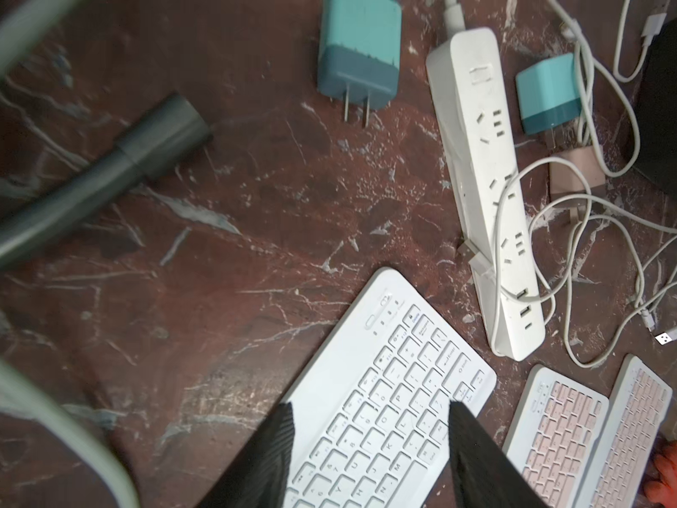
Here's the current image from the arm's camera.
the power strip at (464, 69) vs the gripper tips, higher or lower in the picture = higher
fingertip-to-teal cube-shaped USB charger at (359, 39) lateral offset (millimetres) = left: 4
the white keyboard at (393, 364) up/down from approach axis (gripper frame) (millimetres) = down: 68
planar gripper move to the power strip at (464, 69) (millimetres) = right: 60 and up: 103
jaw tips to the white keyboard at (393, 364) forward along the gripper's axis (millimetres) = 84
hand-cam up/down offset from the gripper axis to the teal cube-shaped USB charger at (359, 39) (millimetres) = up: 114
